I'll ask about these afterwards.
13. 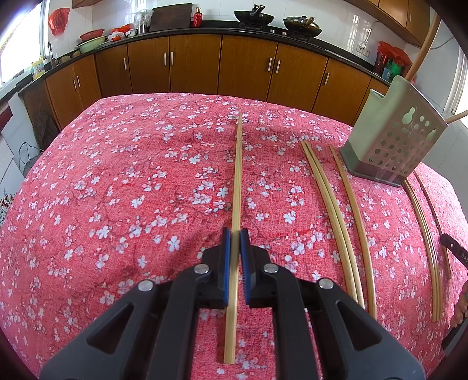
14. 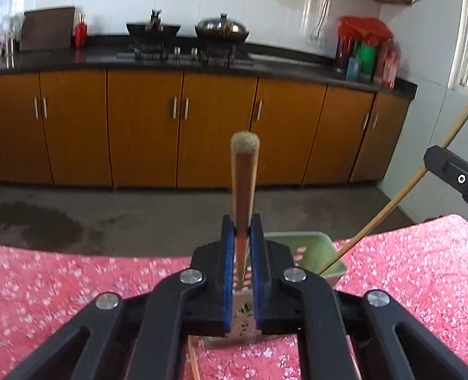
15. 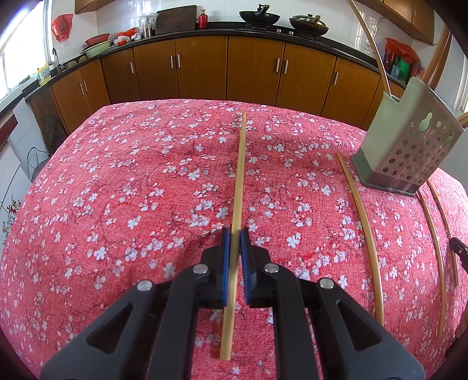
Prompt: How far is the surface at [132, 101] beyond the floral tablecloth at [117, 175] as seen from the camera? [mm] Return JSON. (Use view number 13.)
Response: {"answer_mm": 105}

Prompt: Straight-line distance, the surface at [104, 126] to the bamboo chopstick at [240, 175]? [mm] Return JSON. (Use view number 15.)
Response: {"answer_mm": 237}

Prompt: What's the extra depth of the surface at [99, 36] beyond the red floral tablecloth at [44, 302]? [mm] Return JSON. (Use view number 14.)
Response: {"answer_mm": 1111}

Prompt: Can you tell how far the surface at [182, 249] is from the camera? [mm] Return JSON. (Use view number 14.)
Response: {"answer_mm": 1240}

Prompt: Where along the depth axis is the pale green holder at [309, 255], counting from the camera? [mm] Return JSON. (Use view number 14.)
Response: {"answer_mm": 282}

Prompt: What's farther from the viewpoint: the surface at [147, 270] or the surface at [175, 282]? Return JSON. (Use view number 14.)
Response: {"answer": "surface at [147, 270]"}

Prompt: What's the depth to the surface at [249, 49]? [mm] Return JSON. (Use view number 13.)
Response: {"answer_mm": 920}

